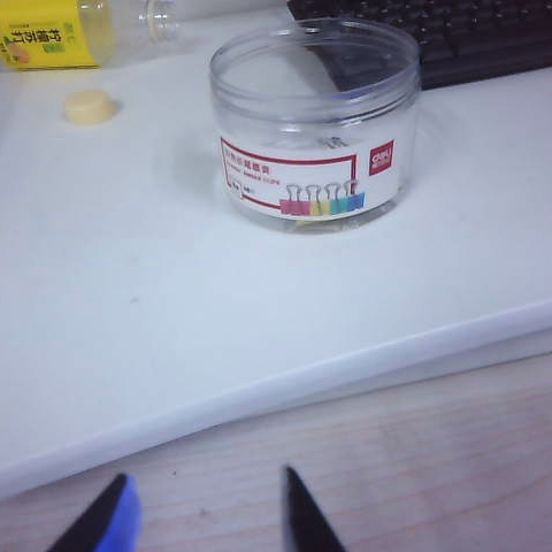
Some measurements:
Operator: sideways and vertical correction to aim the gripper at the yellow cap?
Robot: left: 11.2 centimeters / up: 0.6 centimeters
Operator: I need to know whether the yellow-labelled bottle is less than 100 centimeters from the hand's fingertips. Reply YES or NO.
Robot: YES
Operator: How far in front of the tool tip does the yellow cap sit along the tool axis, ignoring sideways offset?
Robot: 31.4 centimeters
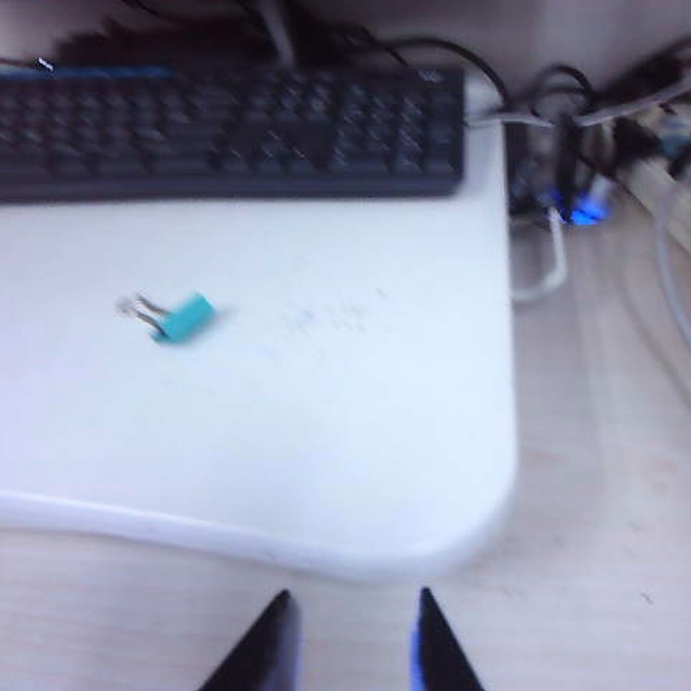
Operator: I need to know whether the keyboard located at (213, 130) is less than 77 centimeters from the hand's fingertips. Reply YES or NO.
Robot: YES
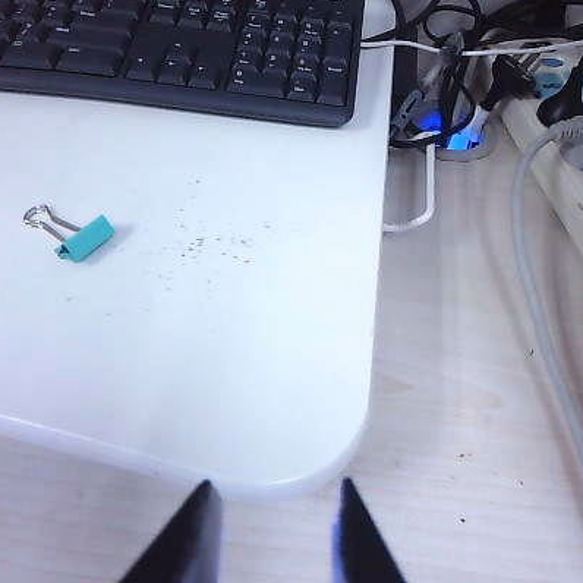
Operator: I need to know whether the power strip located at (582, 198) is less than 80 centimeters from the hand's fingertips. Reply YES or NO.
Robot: YES
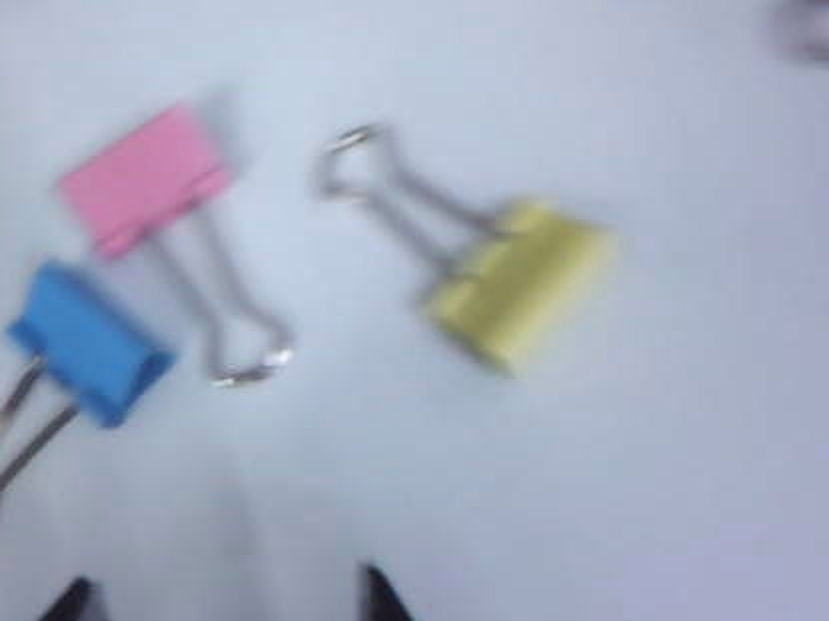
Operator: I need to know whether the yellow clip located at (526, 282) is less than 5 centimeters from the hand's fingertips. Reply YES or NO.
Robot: NO
